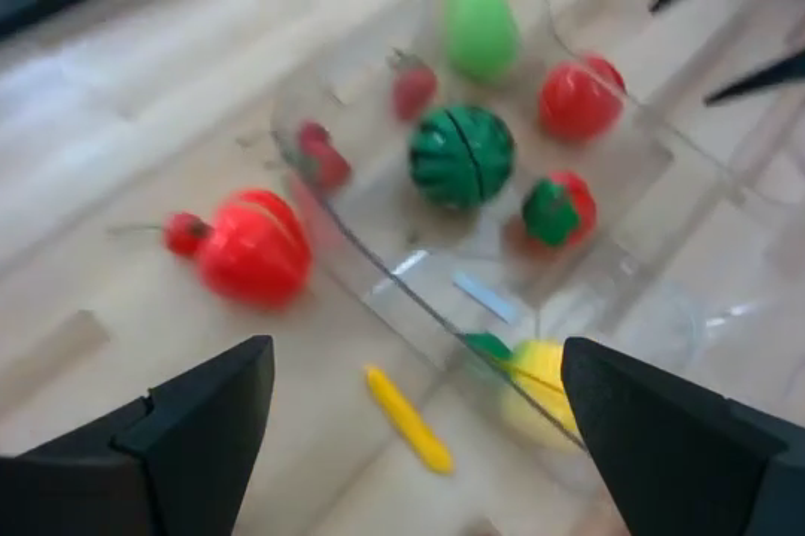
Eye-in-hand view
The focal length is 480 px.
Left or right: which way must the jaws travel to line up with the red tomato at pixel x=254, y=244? left
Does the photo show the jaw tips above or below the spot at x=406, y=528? above
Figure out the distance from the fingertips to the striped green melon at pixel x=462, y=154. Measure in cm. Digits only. 18.1
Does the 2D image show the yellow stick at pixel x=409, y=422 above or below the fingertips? below
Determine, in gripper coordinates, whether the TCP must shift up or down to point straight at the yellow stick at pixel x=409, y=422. down
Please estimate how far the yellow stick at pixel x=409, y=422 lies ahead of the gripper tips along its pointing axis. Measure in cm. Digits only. 11.8
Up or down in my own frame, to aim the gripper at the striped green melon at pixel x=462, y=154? up
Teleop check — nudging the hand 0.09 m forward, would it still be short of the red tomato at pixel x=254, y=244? yes
